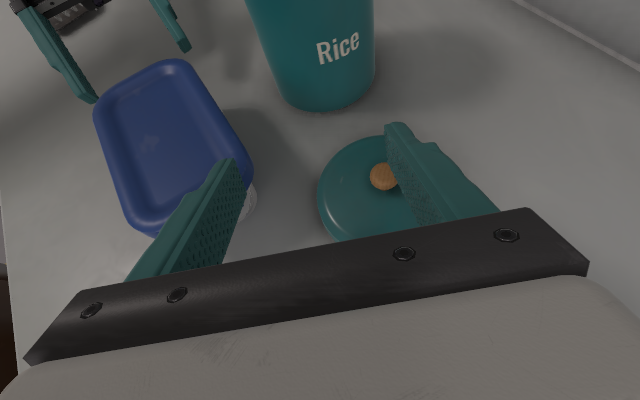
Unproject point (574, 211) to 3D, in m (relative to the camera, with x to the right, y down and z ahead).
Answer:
(0.191, 0.009, 0.247)

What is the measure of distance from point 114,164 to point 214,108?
0.088 m

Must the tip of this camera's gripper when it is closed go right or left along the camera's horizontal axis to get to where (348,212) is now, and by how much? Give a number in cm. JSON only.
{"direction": "right", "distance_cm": 2.6}

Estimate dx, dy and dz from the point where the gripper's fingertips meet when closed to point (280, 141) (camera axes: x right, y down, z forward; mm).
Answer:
(-34, -36, 139)

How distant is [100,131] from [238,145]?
127 millimetres

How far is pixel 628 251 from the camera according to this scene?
22.9cm

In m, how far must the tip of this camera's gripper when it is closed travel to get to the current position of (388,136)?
0.045

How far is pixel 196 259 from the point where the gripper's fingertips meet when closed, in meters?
0.089

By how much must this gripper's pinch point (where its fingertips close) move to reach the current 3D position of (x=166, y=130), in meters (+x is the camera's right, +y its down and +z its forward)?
(-0.120, -0.034, 0.082)

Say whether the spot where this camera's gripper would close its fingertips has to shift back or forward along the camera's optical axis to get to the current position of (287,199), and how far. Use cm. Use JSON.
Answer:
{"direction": "forward", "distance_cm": 10.9}

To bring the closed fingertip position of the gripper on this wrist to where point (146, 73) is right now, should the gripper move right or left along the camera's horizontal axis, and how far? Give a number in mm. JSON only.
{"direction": "left", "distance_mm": 152}

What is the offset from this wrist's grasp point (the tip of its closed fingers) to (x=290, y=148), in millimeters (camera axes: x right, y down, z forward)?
(-24, -28, 133)

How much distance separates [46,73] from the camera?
0.441 metres

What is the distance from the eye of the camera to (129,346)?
0.215 ft

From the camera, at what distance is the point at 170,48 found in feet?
1.378

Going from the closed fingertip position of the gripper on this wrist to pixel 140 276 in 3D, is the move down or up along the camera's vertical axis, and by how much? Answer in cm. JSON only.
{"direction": "down", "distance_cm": 4.5}

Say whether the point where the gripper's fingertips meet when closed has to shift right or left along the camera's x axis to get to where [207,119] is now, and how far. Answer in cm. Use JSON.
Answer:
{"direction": "left", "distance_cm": 8.4}

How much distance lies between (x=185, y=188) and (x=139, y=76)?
136mm

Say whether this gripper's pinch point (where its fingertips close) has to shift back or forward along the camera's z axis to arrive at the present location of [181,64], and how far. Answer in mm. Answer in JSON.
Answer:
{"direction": "forward", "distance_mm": 110}

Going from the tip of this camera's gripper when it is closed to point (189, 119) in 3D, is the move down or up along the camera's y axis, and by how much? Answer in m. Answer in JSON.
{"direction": "up", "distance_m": 0.044}
